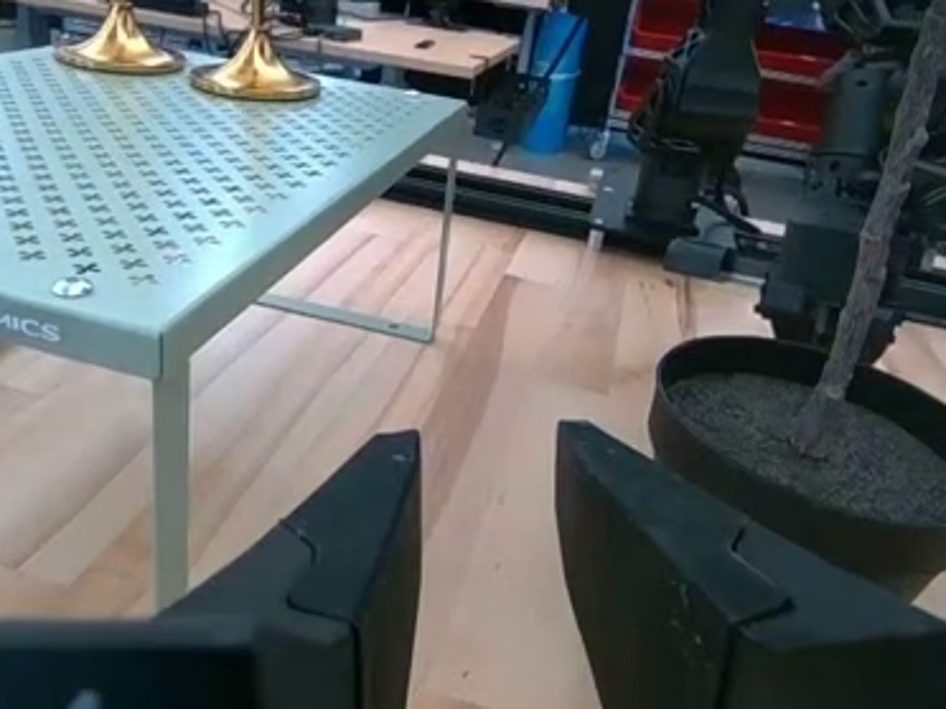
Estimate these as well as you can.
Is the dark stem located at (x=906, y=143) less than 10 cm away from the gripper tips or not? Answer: no
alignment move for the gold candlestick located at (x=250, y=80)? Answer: left: 9.4 cm, up: 2.8 cm
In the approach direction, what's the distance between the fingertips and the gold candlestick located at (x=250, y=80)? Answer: 32.3 cm
